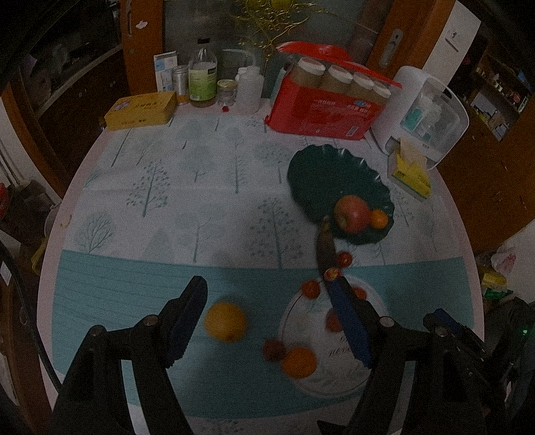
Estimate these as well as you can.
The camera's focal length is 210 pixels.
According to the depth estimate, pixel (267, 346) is 23 cm from the camera.
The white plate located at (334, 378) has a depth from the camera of 23 cm.
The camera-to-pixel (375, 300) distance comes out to 30 cm.
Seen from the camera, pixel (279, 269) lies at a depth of 30 cm.
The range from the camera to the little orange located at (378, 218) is 34 cm.
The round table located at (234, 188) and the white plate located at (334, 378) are 36 cm apart.
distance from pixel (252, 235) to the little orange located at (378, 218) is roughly 23 cm
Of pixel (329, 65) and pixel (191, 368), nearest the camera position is pixel (191, 368).
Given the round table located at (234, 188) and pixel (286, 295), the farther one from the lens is the round table located at (234, 188).
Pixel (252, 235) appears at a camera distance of 32 cm.
